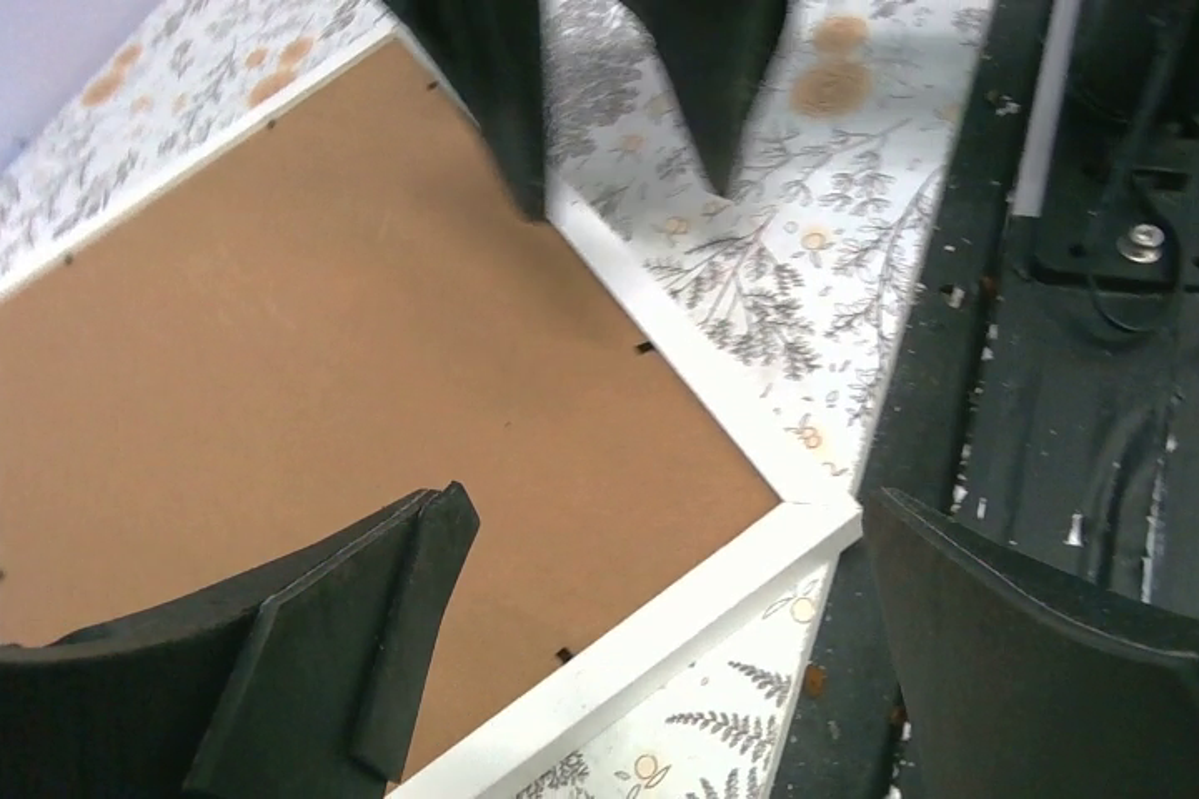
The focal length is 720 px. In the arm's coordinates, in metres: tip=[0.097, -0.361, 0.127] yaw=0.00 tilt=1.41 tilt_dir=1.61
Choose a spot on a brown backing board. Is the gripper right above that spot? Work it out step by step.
Brown backing board: pixel (325, 342)
Spot straight below the gripper: (736, 612)
Gap right in the picture ≈ -0.189 m
Gap up in the picture ≈ 0.138 m
Picture right, in the arm's axes = (cos(yaw), sin(yaw)) = (cos(0.00), sin(0.00)) = (1.000, 0.000)
Picture up, in the arm's axes = (-sin(yaw), cos(yaw)) = (0.000, 1.000)
Move = gap right × picture right + gap up × picture up = -0.189 × (1.000, 0.000) + 0.138 × (0.000, 1.000) = (-0.189, 0.138) m
Target = tip + move = (0.097, -0.361) + (-0.189, 0.138) = (-0.092, -0.223) m
Length of the move = √((-0.189)² + 0.138²) = 0.234 m
Lined up (within 0.02 m)? 0.234 ≥ 0.02, so no
